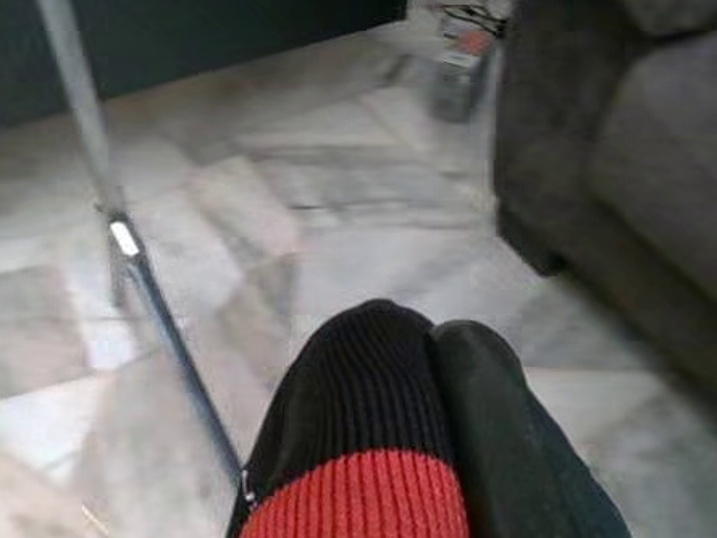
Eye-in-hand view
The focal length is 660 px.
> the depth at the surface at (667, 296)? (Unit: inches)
approximately 33.2 in
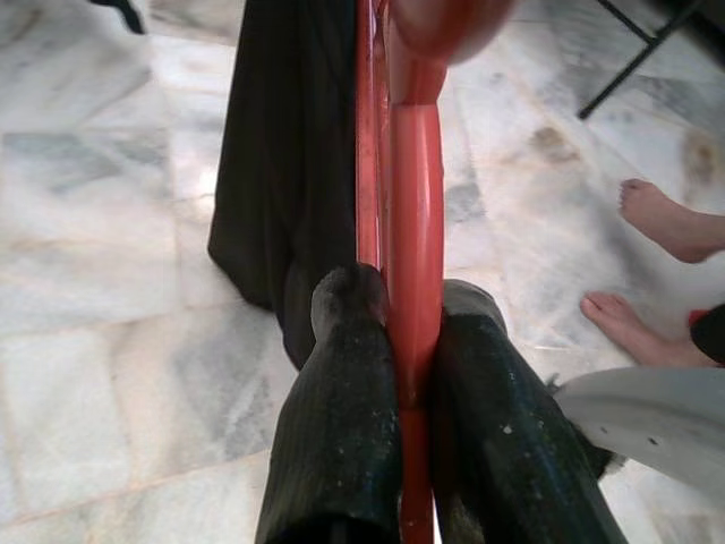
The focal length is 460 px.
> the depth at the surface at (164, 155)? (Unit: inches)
approximately 33.1 in
